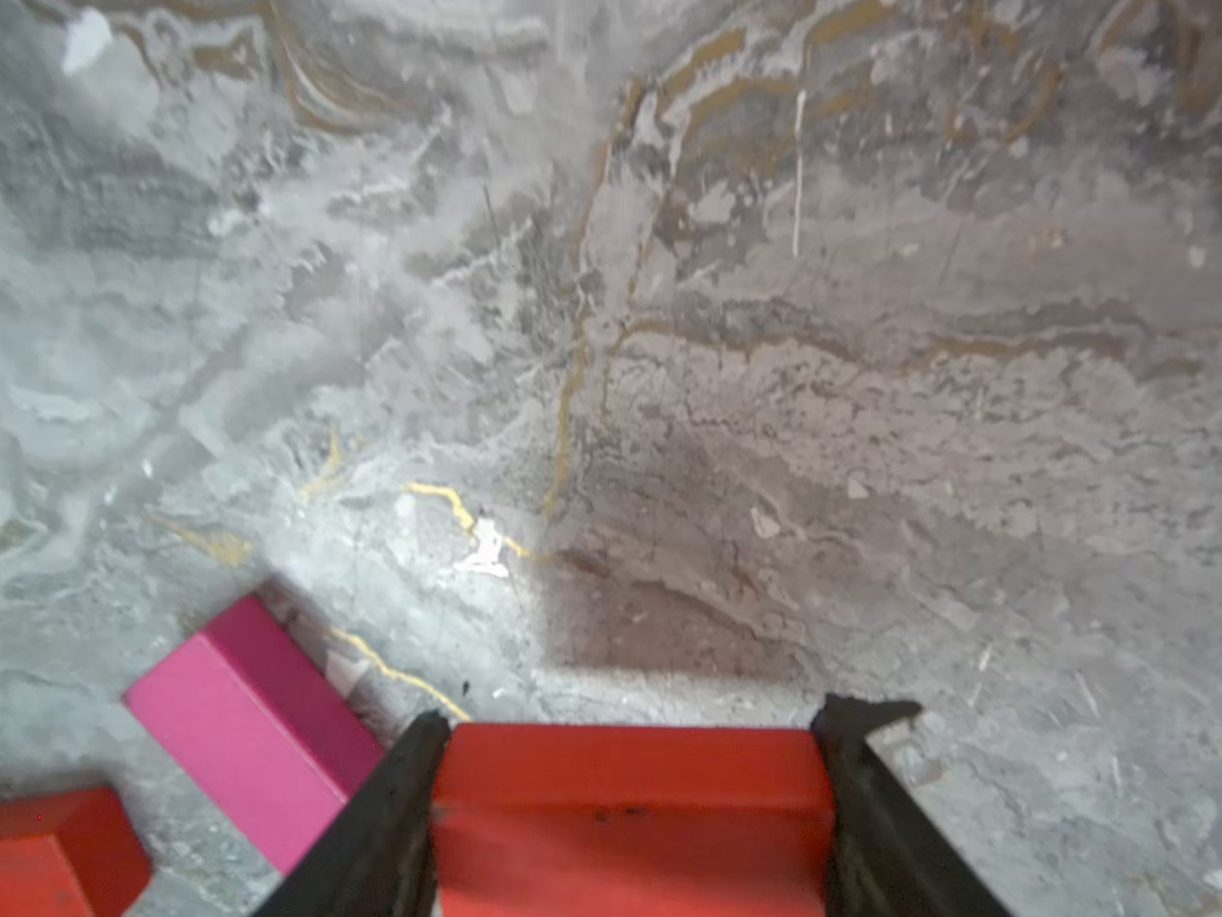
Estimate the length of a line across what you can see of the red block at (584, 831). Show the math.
Physical span: about 5.6 cm
Endpoints: (432, 831), (831, 831)
Apparent span = 831 - 432 = 399 px
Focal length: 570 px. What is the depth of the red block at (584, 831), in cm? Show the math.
Depth = focal length * physical span / apparent span = 570 * 5.6 / 399 = 8.0 cm
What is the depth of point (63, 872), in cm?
13.3
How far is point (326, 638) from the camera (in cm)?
13.1
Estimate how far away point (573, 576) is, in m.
0.124
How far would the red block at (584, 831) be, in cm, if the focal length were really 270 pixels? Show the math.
Depth = focal length * physical span / apparent span = 270 * 5.6 / 399 = 3.8 cm
